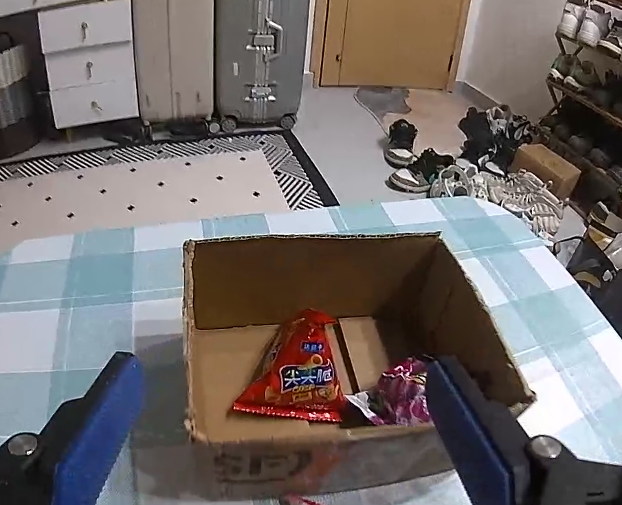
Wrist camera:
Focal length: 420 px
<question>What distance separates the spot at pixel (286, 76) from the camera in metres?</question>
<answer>1.55</answer>
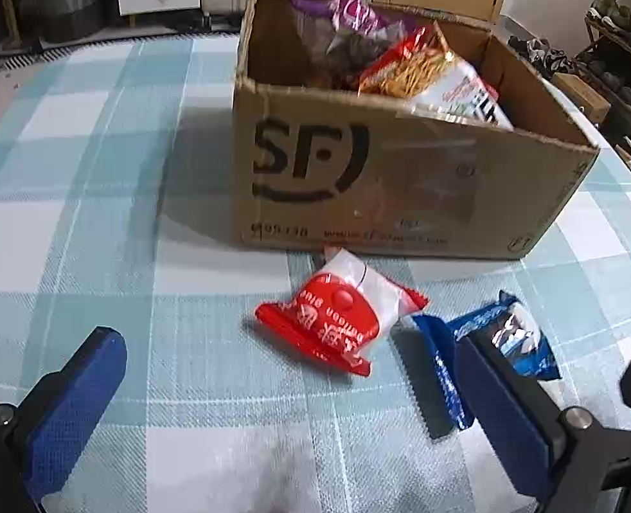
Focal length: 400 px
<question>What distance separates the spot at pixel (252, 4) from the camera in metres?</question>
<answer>0.23</answer>
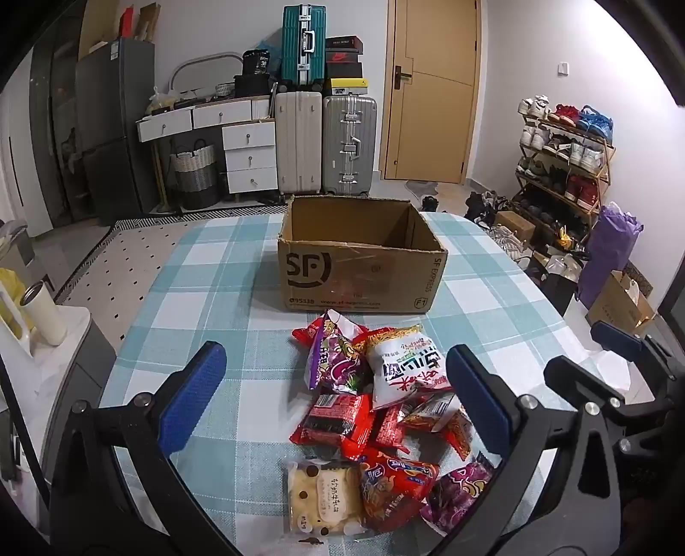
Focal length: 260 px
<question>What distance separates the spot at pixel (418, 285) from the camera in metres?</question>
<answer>0.31</answer>
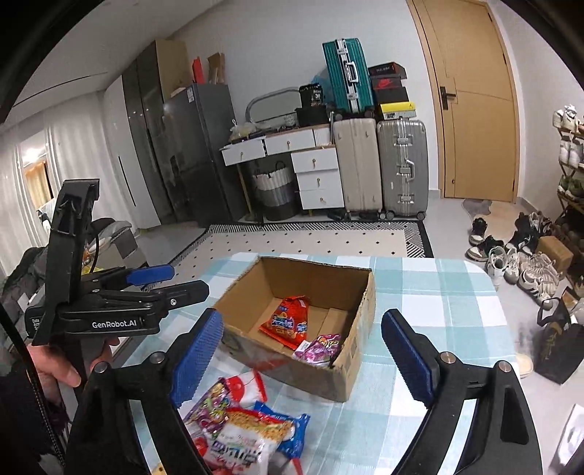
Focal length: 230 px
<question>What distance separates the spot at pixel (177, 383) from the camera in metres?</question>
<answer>0.06</answer>
